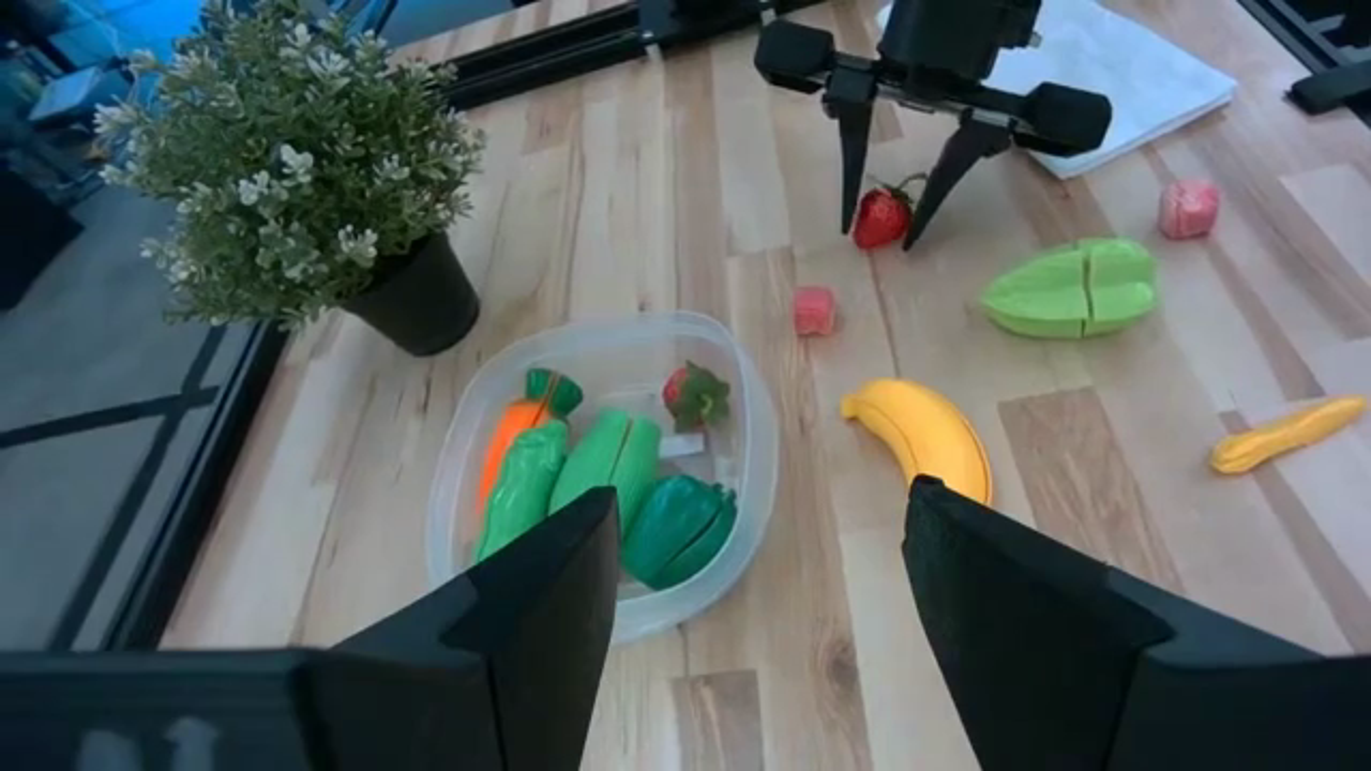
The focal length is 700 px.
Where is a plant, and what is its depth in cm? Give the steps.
Pixel: (303, 146)
Endpoints: (176, 203), (440, 71)
Span in pixels = √((440 - 176)² + (203 - 71)²) = 295 px
Physical span ≈ 15.6 cm
Depth = focal length · physical span / span in pixels = 700 · 15.6 / 295 = 37.0 cm
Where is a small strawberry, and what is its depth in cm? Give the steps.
Pixel: (692, 392)
Endpoints: (667, 408), (725, 381)
Span in pixels = √((725 - 667)² + (408 - 381)²) = 64 px
Physical span ≈ 3.4 cm
Depth = focal length · physical span / span in pixels = 700 · 3.4 / 64 = 37.2 cm
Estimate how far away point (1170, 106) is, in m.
0.417
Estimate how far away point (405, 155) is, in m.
0.370
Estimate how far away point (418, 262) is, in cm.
42.4
